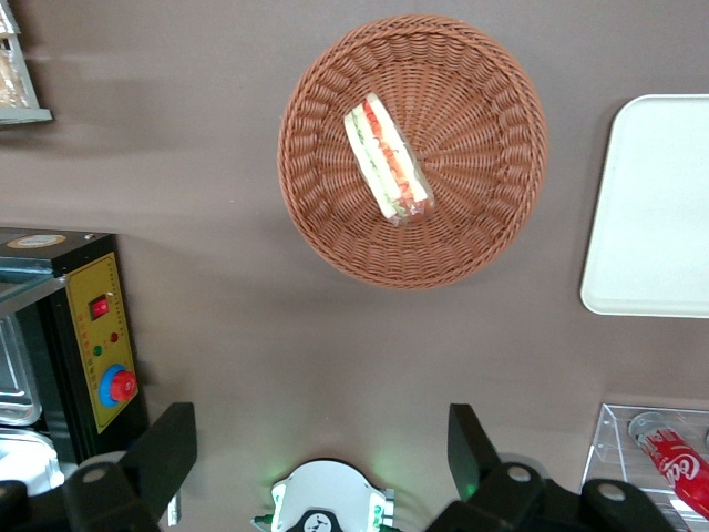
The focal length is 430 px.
Determine the physical width of the sandwich seen at 384,156.
A: 31.1 cm
B: 5.2 cm
C: 17.2 cm
D: 9.5 cm

B: 5.2 cm

What's the minimum gripper opening that fits around the reddish-brown wicker basket seen at 321,222?
A: 29.1 cm
B: 20.6 cm
C: 41.2 cm

A: 29.1 cm

Which is farther away in this picture, the yellow control panel seen at 100,331 or the sandwich seen at 384,156?
A: the yellow control panel
B: the sandwich

A: the yellow control panel

